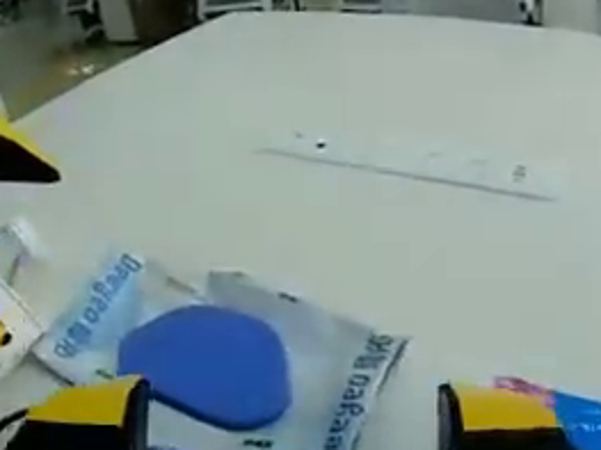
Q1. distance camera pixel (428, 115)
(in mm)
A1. 526mm.

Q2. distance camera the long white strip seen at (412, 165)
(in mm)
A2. 441mm.

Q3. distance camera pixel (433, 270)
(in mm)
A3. 329mm.

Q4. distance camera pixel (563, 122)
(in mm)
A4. 484mm.

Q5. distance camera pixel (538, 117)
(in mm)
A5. 499mm.

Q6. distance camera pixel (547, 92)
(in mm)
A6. 551mm.

